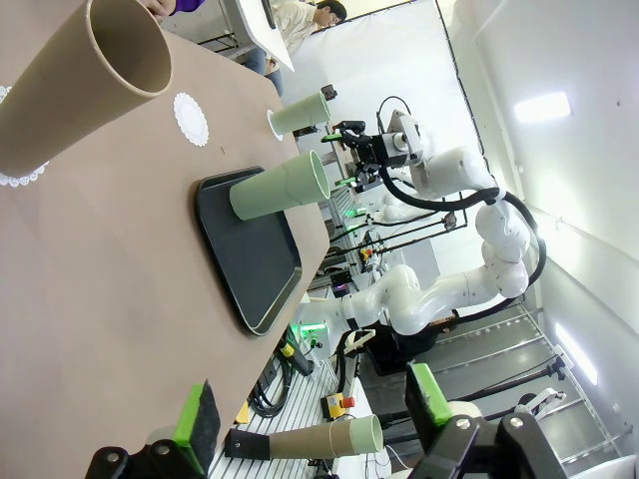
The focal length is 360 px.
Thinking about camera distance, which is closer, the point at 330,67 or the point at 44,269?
the point at 44,269

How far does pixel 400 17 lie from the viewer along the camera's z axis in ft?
9.63

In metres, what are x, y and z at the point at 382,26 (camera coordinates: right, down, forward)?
(0.657, -2.102, 2.973)

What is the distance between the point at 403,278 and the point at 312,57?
2819mm

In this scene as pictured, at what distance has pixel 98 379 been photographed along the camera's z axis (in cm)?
25.1

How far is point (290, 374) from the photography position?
0.92m

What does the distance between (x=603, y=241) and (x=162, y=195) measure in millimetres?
3110

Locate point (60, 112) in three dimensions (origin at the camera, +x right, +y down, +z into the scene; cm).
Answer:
(-15.5, -8.2, 17.3)

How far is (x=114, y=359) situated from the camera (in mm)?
276

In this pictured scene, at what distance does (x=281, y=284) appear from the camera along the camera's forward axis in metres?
0.72

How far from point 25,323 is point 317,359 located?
91.6cm

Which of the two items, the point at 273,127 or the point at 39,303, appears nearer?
the point at 39,303

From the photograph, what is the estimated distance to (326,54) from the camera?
3.09 meters

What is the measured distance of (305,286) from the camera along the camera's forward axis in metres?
0.88

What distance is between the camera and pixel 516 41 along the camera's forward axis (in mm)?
2568

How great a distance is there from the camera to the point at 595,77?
1764 mm

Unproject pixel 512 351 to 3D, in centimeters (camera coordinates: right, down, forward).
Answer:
(208.4, 110.2, 330.0)

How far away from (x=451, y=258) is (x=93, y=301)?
3455 millimetres

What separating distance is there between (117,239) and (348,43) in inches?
132.64

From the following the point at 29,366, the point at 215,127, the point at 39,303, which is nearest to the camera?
the point at 29,366

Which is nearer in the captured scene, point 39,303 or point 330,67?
point 39,303

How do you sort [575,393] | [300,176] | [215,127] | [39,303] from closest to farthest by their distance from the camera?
[39,303], [300,176], [215,127], [575,393]

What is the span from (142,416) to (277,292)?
42.0cm
